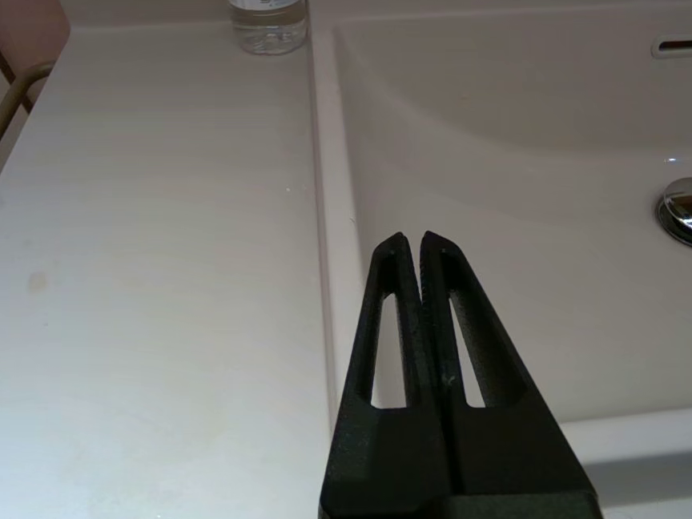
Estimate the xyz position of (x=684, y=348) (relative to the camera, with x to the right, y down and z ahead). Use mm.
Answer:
(213, 56, 314)

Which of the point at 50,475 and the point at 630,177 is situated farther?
the point at 630,177

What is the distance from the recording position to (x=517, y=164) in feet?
1.445

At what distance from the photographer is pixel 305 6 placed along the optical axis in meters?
0.481

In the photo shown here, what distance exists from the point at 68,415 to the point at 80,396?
11mm

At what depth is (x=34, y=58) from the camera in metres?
0.567

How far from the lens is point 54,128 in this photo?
17.70 inches

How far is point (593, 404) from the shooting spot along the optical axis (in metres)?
0.292

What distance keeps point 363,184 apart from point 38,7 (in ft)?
1.361

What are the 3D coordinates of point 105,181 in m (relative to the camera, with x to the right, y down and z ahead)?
(-0.182, -0.059, 0.403)

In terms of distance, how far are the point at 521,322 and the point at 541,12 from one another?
0.773ft

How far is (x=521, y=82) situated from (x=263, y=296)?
0.271 meters

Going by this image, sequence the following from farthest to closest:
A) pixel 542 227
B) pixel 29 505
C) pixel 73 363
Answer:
pixel 542 227
pixel 73 363
pixel 29 505

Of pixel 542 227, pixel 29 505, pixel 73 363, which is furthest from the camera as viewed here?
pixel 542 227

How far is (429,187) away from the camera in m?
0.399

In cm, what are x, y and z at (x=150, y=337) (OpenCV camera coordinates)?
(-11.5, 4.6, 31.0)

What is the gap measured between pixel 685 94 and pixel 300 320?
1.207 ft

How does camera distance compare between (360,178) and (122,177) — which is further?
(122,177)

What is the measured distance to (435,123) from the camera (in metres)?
0.437

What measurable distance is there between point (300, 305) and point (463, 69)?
23.6 centimetres

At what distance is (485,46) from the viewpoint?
40.1cm

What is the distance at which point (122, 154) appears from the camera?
0.423m

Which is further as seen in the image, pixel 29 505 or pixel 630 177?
pixel 630 177
